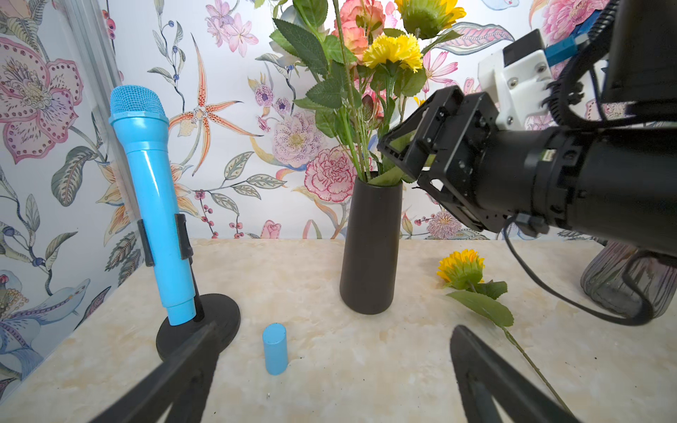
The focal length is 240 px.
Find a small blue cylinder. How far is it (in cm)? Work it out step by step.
Pixel: (274, 348)
Edges: (273, 323), (277, 375)
Size in the image = sqrt((277 - 273)**2 + (375 - 323)**2) = 52 px
Real size ~ 6.5 cm
Depth = focal length * real size / size in the image = 240 * 6.5 / 52 = 30.0 cm
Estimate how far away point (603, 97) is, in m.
0.106
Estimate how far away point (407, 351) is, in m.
0.346
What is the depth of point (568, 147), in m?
0.127
